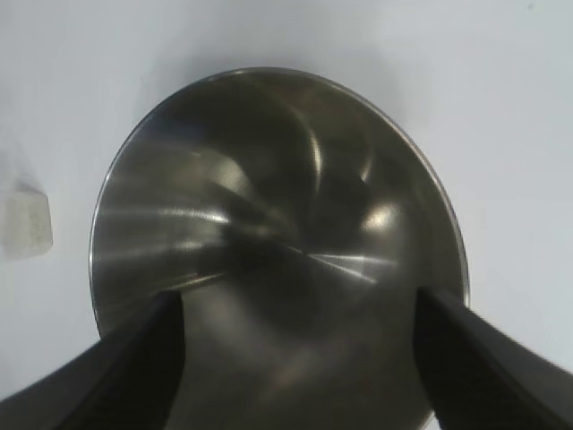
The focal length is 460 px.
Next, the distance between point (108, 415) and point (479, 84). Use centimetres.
26.4cm.
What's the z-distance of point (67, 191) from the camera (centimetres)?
37.2cm.
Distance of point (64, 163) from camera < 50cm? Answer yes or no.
Yes.
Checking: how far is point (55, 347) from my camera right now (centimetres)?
35.5cm.
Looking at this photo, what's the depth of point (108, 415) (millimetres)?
76mm.
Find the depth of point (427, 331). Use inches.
4.3in.
